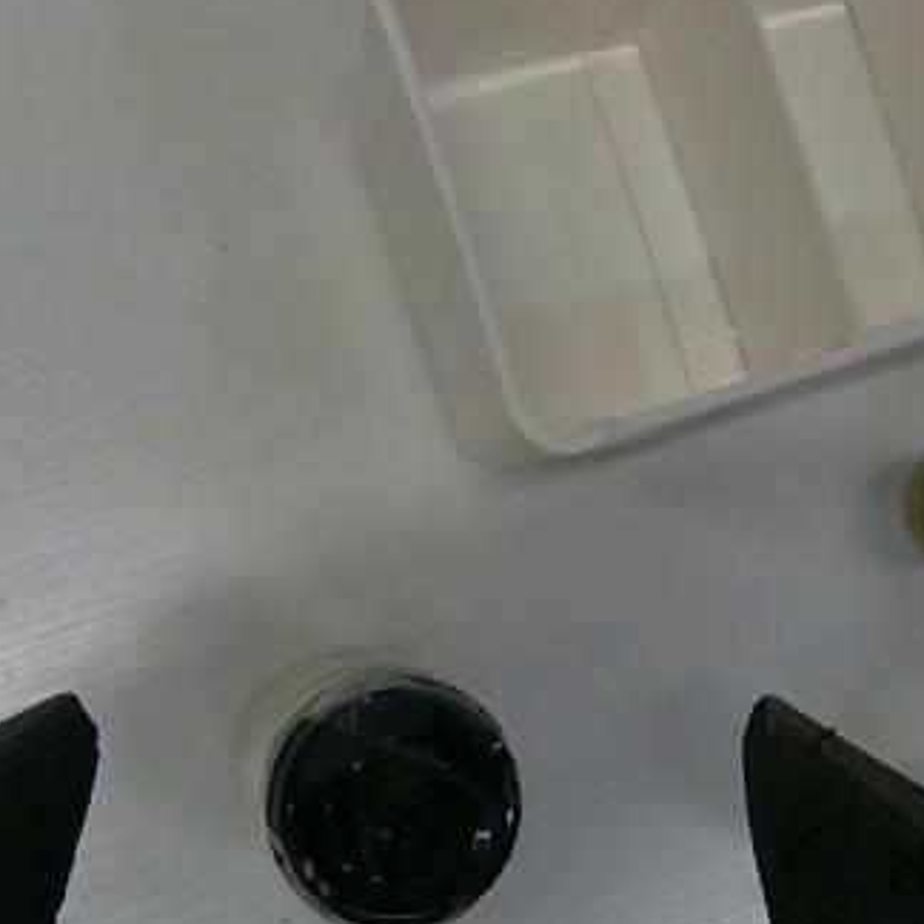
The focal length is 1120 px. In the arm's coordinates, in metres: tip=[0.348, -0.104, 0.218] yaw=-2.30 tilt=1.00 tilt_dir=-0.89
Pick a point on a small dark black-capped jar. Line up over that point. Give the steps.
Small dark black-capped jar: at (383, 782)
Where the gripper would land: (322, 707)
Error right in the picture ≈ 0.012 m
Error up in the picture ≈ -0.016 m
Picture right, in the arm's axes = (cos(yaw), sin(yaw)) = (cos(-2.30), sin(-2.30)) = (-0.666, -0.746)
Picture up, in the arm's axes = (-sin(yaw), cos(yaw)) = (0.746, -0.666)
Move = error right × picture right + error up × picture up = 0.012 × (-0.666, -0.746) + (-0.016) × (0.746, -0.666) = (-0.020, 0.002) m
Goal = tip + move = (0.348, -0.104) + (-0.020, 0.002) = (0.328, -0.102) m
Length of the move = √((-0.020)² + 0.002²) = 0.02010 m
Already lined up (within 0.02 m)? 0.02010 ≥ 0.02, so no
